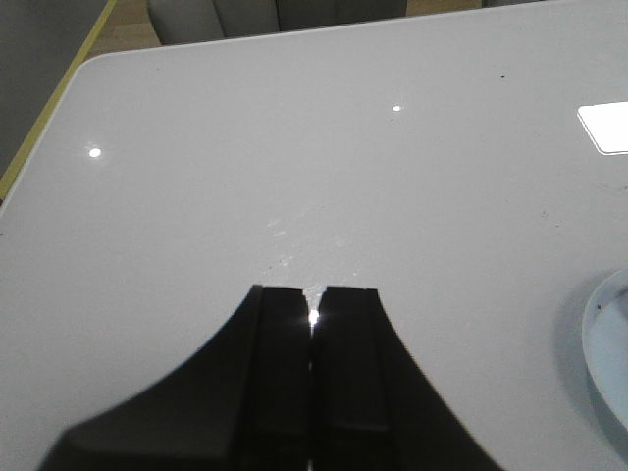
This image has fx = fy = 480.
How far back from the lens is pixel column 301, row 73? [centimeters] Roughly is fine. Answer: 69 centimetres
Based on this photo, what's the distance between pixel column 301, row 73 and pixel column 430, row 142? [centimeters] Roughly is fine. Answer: 23 centimetres
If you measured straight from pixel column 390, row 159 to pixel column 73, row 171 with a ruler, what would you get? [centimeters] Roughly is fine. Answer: 39 centimetres
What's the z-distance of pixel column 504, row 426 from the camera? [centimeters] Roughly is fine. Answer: 35 centimetres
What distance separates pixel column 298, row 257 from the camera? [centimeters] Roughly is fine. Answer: 47 centimetres
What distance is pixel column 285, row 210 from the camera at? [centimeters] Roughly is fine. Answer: 52 centimetres
